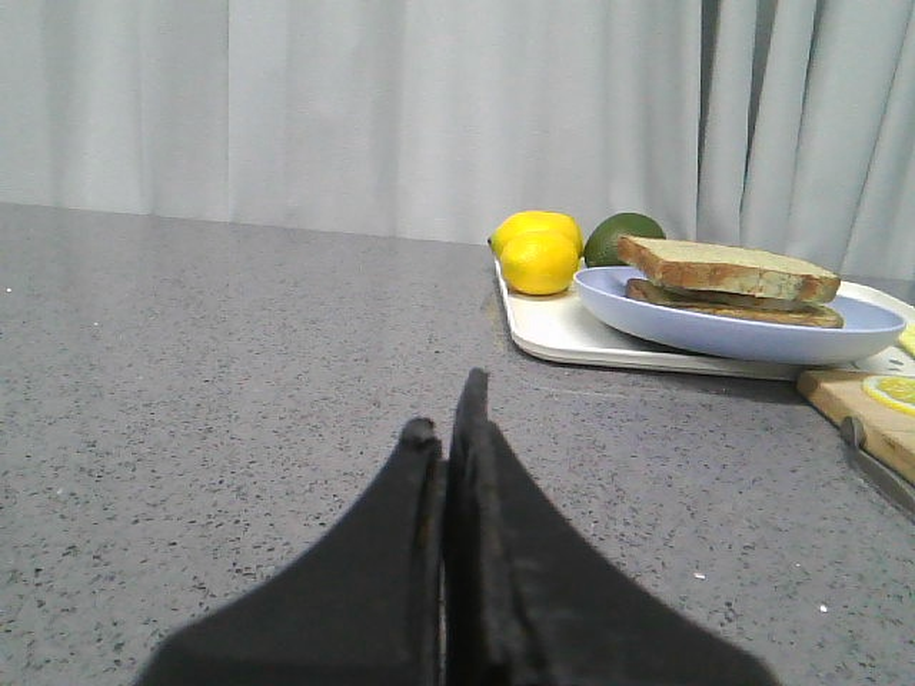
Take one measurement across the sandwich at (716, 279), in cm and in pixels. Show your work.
Actual size ≈ 13.1 cm
Edge pixels: (640, 270), (833, 294)
Apparent size = √((833 − 640)² + (294 − 270)²) = 194 px
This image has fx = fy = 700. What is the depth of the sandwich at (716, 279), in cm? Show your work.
Depth = focal length × actual size / apparent size = 700 × 13.1 / 194 = 47.3 cm
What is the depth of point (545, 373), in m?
0.447
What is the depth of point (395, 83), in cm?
73.7
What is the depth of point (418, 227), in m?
0.791
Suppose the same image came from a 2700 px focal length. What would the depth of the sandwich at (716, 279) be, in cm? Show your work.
Depth = focal length × actual size / apparent size = 2700 × 13.1 / 194 = 182.3 cm
